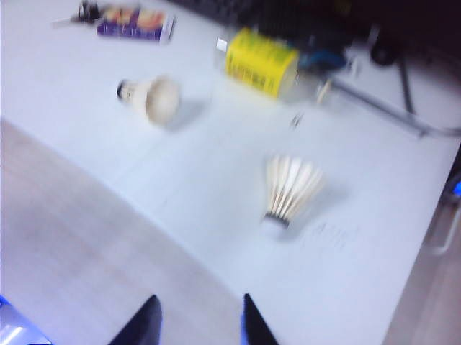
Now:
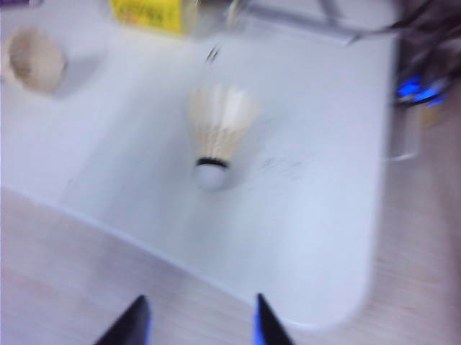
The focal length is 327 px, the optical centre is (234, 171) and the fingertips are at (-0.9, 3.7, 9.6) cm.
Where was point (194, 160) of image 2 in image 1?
[263, 211]
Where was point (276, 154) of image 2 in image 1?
[330, 222]
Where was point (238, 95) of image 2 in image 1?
[311, 171]
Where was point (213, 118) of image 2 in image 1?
[287, 183]
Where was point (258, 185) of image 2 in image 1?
[309, 245]
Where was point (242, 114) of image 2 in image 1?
[310, 186]
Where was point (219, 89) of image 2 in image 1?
[296, 163]
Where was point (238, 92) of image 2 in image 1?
[311, 168]
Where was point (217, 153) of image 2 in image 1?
[283, 211]
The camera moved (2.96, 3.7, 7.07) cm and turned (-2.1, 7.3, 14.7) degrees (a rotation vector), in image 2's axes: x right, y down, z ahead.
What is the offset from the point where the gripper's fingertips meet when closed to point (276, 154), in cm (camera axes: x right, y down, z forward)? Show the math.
In image 1: (330, 222)
Lens distortion: small
Without the rotation = (330, 222) rotated by (2.1, -7.3, -14.7) degrees = (294, 189)
Disparity in y = 189 - 154 = 35 px
Pixels from centre = 189 - 171 = 18 px
Depth = (focal length * move down - pixels from centre * move ahead) / disparity = (327 * 3.7 - 18 * 7.07) / 35 = (1209.9 - 127.26) / 35 = 1082.64 / 35 = 30.9 cm
Right of the camera = (x - centre x) * depth / focal length = (276 - 234) * 30.9 / 327 = 4.0 cm
Down from the camera = (y - centre y) * depth / focal length = (154 - 171) * 30.9 / 327 = -1.6 cm
Offset = (right, down, depth) - fingertips = (4.0, -1.6, 30.9) - (-0.9, 3.7, 9.6) = (4.9, -5.3, 21.3) cm
Between the fingers? no
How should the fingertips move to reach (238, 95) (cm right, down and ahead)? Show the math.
In image 1: (311, 171)
Lens distortion: small
Without the rotation = (311, 171) rotated by (2.1, -7.3, -14.7) degrees = (265, 145)
Disparity in y = 145 - 95 = 50 px
Pixels from centre = 145 - 171 = -26 px
Depth = (focal length * move down - pixels from centre * move ahead) / disparity = (327 * 3.7 - (-26) * 7.07) / 50 = (1209.9 - (-183.82)) / 50 = 1393.72 / 50 = 27.9 cm
Right of the camera = (x - centre x) * depth / focal length = (238 - 234) * 27.9 / 327 = 0.3 cm
Down from the camera = (y - centre y) * depth / focal length = (95 - 171) * 27.9 / 327 = -6.5 cm
Offset = (right, down, depth) - fingertips = (0.3, -6.5, 27.9) - (-0.9, 3.7, 9.6) = (1.2, -10.2, 18.3) cm
Between the fingers? no
